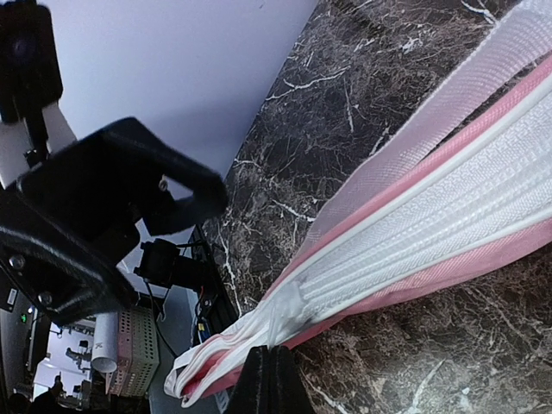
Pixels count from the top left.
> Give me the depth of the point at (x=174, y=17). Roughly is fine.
Roughly 568 mm
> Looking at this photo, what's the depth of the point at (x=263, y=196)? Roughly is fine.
Roughly 504 mm
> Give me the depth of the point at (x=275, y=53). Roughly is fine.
Roughly 679 mm
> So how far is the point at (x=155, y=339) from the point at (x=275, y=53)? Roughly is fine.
Roughly 840 mm
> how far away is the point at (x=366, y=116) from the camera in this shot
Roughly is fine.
Roughly 345 mm
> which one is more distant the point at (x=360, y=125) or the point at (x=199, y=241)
The point at (x=199, y=241)
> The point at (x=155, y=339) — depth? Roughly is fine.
Roughly 745 mm
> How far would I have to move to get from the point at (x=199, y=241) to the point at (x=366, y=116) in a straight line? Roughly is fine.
Roughly 474 mm
